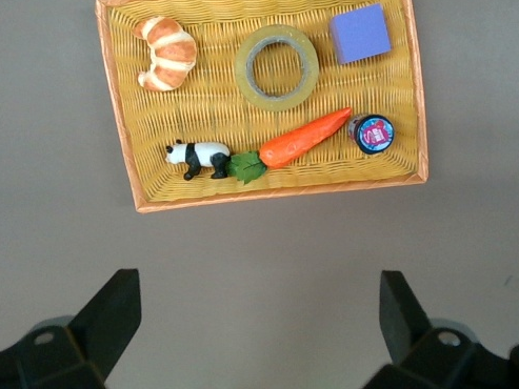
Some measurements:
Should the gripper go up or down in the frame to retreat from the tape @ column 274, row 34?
down

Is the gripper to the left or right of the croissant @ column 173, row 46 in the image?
right

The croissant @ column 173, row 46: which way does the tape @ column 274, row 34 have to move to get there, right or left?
left

